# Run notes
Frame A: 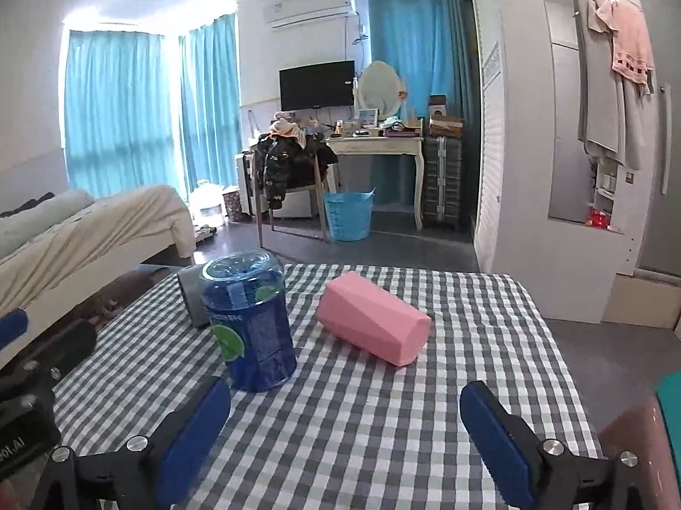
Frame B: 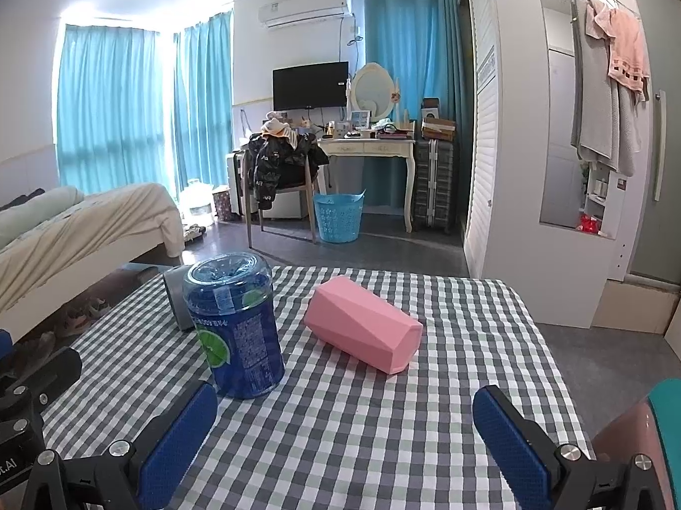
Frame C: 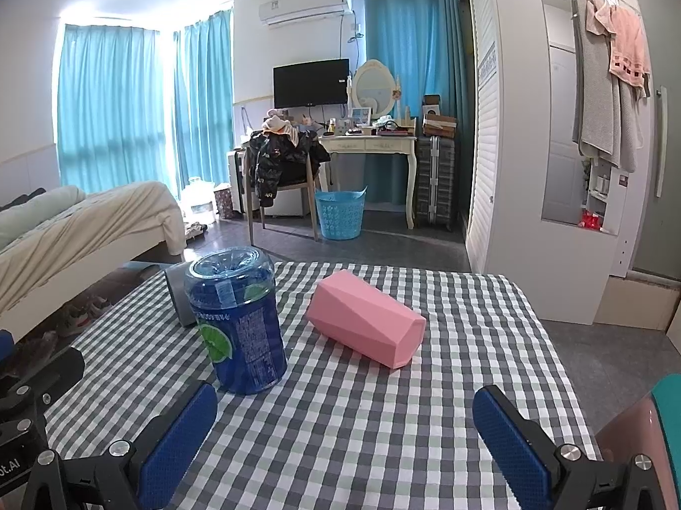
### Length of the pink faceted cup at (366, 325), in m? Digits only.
0.107

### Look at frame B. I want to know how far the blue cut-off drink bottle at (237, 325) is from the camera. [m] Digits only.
0.208

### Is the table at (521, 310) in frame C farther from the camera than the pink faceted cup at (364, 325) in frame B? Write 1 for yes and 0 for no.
1

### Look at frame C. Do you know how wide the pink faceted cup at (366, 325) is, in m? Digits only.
0.058

